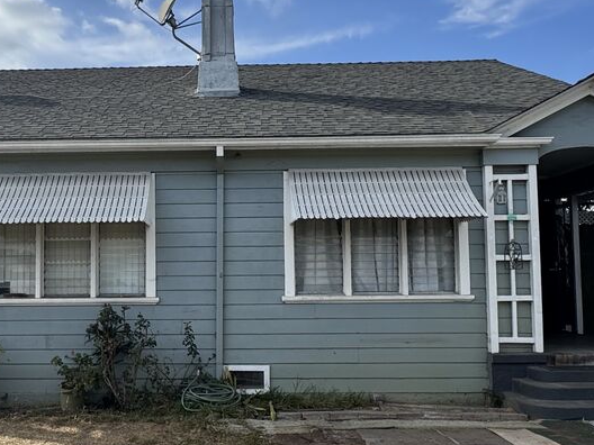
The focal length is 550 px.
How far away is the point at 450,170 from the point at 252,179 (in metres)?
2.56

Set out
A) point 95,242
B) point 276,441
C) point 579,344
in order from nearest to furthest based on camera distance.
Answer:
point 276,441 < point 95,242 < point 579,344

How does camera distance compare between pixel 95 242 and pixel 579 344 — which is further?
pixel 579 344

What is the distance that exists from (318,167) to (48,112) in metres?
4.05

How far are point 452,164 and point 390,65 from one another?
369 cm

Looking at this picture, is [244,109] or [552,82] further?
[552,82]

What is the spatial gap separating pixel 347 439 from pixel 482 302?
111 inches

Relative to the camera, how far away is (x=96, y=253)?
686 cm

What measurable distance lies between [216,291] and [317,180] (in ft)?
6.39

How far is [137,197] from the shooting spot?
666 cm

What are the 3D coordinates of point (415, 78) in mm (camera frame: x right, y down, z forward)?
(1944, -2465, 9856)

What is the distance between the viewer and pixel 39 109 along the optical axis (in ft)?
25.5

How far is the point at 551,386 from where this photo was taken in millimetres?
7133

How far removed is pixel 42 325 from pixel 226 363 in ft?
8.03

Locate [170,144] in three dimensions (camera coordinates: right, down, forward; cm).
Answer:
(-163, -100, 681)

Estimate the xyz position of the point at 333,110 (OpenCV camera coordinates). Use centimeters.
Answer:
(47, -160, 804)

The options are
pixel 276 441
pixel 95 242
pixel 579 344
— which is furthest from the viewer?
pixel 579 344

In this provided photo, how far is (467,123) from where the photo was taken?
7761mm

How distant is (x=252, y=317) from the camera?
7045 mm

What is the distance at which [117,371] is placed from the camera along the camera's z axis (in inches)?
260

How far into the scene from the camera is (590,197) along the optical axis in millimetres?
10457

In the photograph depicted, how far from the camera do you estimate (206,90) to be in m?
8.64

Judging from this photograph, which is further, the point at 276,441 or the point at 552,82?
the point at 552,82
